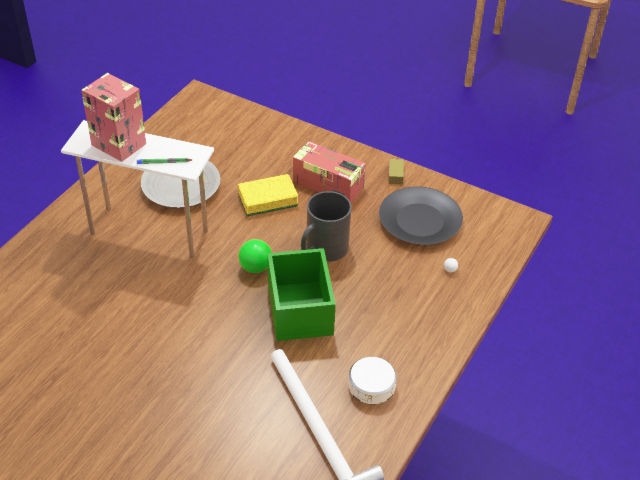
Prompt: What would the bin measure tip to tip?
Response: ~0.17 metres

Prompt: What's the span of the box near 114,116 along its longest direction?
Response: ~0.16 metres

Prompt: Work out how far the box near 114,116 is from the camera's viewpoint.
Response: ~1.76 metres

